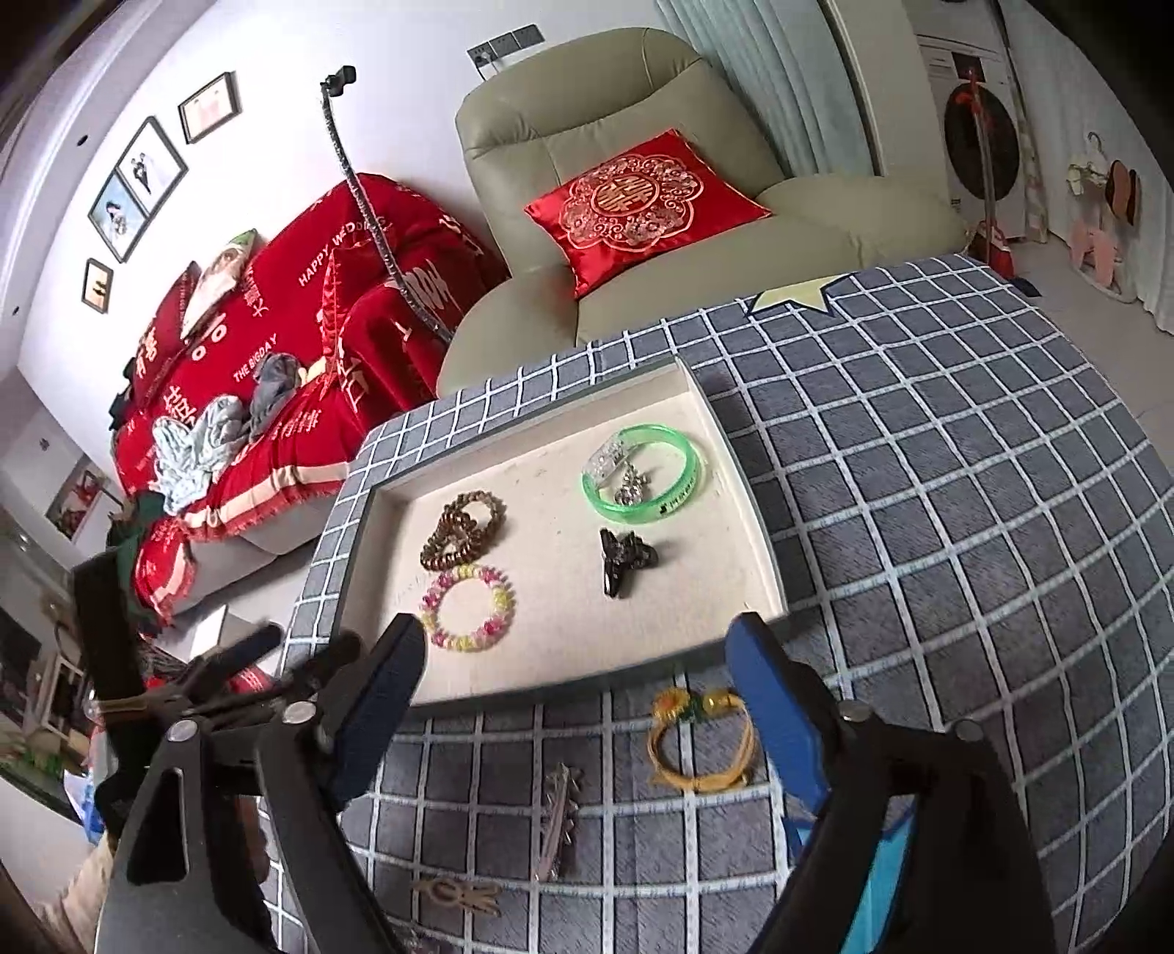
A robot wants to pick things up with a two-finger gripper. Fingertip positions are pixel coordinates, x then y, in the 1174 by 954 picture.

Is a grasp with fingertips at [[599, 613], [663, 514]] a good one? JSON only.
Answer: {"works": false, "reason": "blocked"}

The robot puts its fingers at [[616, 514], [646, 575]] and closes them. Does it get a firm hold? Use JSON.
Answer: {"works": false, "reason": "blocked"}

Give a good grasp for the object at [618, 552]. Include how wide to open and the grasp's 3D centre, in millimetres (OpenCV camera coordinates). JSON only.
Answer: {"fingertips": [[597, 539], [643, 584]], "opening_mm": 46, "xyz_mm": [26, 34, 260]}

